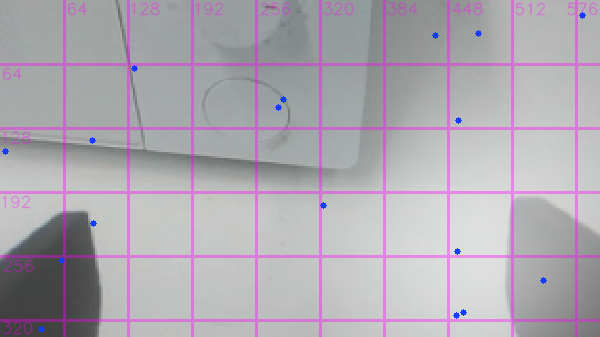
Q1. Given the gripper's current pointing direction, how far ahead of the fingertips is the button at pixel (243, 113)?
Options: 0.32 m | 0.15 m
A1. 0.15 m

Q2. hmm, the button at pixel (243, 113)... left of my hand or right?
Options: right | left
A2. left

